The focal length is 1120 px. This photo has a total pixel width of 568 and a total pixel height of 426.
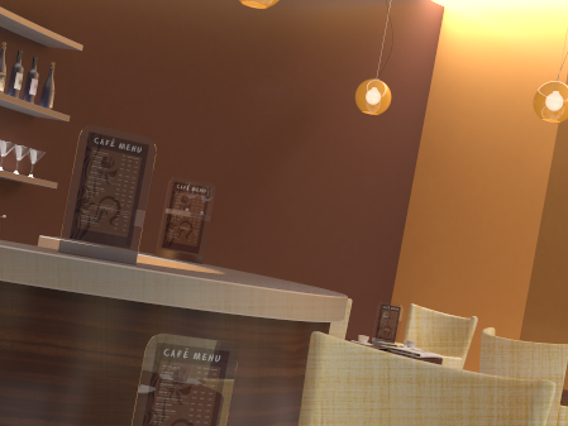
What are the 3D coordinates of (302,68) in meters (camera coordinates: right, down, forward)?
(0.16, -1.20, 9.41)

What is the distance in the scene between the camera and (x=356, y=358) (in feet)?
10.6

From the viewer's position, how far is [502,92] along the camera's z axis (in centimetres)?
990

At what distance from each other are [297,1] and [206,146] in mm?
1526

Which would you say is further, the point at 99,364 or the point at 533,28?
the point at 533,28

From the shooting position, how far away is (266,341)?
12.7 ft

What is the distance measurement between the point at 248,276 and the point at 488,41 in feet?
19.2

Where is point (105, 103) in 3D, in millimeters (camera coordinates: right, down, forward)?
(-1207, -744, 7759)

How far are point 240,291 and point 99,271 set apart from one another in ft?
1.67

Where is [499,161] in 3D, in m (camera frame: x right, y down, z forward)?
(1.89, -0.46, 9.81)

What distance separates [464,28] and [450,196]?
5.17 feet

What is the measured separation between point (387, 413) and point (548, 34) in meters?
7.04

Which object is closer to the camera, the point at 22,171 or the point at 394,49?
the point at 22,171

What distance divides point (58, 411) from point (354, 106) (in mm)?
6834

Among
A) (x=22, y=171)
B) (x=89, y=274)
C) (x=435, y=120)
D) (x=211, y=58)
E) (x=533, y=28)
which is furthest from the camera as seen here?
(x=435, y=120)

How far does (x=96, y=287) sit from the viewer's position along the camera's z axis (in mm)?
3352

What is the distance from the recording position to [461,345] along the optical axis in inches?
353

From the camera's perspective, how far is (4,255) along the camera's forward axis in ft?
10.7

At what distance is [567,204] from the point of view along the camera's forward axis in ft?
30.2

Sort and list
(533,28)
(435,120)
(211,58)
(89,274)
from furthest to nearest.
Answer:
(435,120)
(533,28)
(211,58)
(89,274)

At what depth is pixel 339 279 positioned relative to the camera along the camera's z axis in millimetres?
9986

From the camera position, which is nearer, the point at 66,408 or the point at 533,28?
the point at 66,408

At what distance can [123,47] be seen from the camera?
784 centimetres
